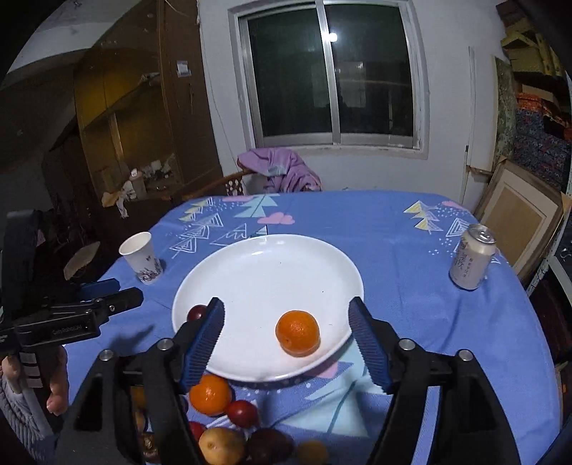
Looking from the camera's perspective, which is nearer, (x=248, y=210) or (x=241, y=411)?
(x=241, y=411)

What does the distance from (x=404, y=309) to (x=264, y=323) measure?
0.188m

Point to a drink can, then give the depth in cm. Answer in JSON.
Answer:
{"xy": [471, 261], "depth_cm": 23.3}

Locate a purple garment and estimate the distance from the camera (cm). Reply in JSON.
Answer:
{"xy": [279, 172], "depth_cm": 106.7}

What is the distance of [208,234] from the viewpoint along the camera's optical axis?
1.618 feet

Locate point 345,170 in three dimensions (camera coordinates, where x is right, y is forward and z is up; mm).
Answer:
(364, 1289, 460)

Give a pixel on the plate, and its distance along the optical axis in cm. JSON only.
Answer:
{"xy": [268, 265], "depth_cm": 36.2}

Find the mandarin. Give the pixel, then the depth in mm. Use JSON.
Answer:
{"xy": [297, 333], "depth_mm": 205}

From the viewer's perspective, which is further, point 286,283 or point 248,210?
point 248,210

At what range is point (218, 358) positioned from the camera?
22.2 cm

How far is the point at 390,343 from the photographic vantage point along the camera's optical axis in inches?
2.94

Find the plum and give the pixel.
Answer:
(197, 312)

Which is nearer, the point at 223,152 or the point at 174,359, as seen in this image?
the point at 174,359

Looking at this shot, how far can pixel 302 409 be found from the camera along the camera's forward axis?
6.84 inches

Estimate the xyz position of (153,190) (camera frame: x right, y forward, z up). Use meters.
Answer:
(-0.828, 1.151, 0.329)

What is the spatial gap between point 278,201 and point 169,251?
0.302 m

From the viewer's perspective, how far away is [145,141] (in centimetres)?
134.9

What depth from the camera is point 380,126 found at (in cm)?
117.2

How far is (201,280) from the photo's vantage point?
322 millimetres

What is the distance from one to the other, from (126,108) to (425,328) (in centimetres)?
202.0

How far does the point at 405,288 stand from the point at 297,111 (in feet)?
4.479

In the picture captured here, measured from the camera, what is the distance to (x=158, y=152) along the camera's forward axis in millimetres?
1388
